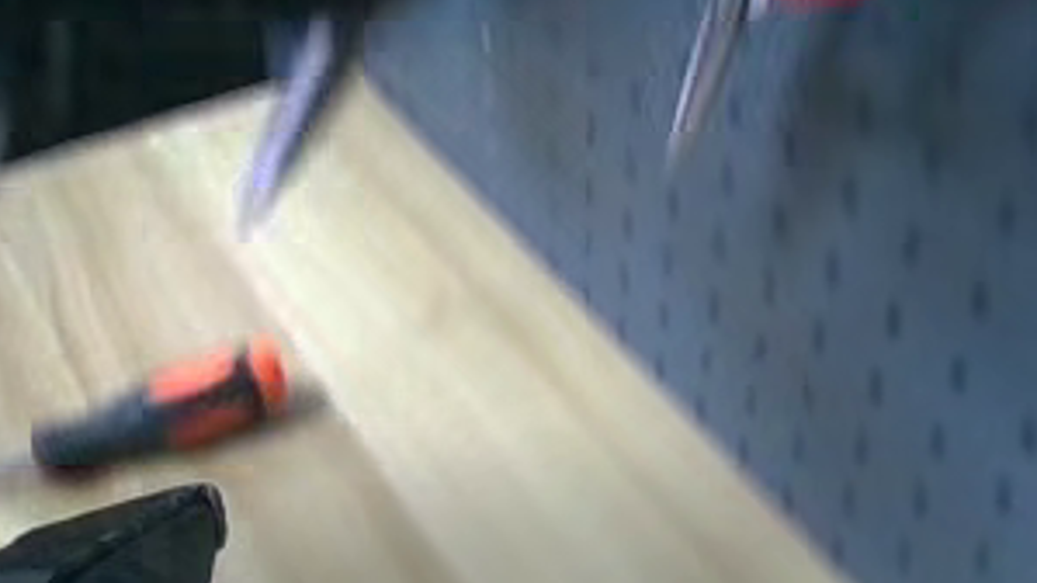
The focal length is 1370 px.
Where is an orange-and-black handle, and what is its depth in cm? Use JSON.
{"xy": [206, 400], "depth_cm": 46.7}
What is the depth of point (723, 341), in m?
0.433
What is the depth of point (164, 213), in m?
0.571
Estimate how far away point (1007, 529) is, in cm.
34.2
